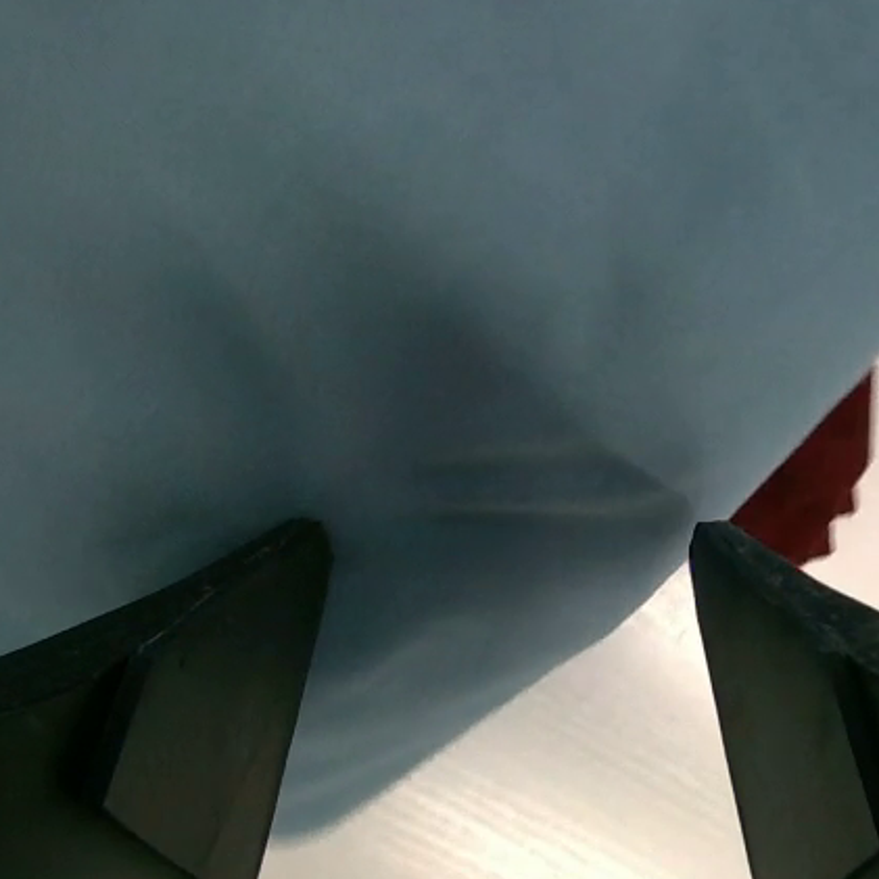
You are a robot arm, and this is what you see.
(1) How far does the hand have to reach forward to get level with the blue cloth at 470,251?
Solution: 3.8 centimetres.
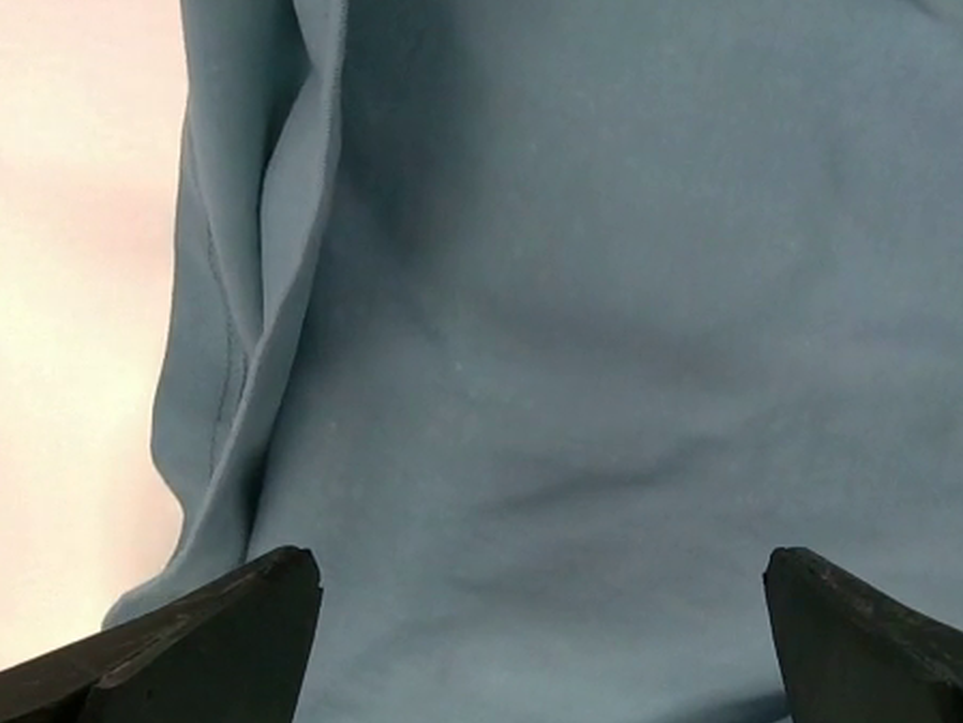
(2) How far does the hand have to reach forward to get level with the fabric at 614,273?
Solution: 8.4 centimetres.
